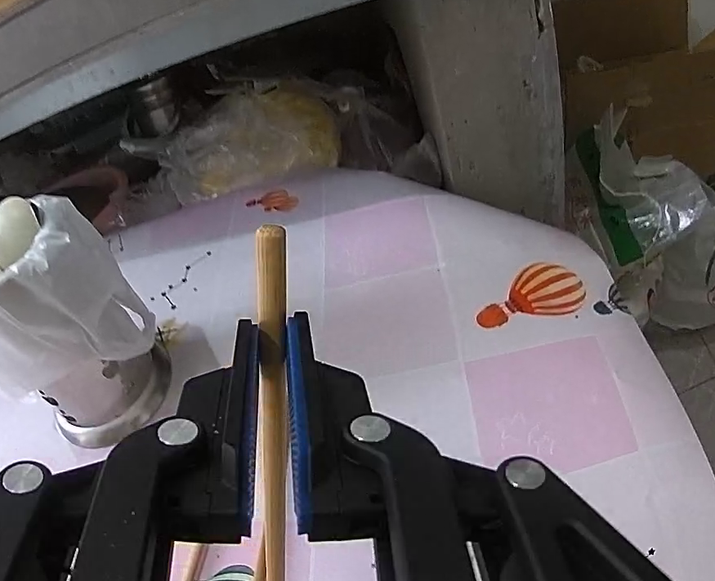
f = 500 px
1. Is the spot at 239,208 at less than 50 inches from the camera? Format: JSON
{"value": true}
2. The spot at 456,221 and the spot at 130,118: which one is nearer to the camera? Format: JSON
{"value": "spot at 456,221"}
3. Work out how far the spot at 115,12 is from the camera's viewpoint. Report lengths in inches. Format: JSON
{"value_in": 12}
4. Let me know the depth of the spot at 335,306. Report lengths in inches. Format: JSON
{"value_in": 16}
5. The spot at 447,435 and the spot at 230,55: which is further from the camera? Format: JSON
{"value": "spot at 230,55"}
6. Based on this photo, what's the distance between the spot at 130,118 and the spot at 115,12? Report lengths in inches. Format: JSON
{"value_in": 24}
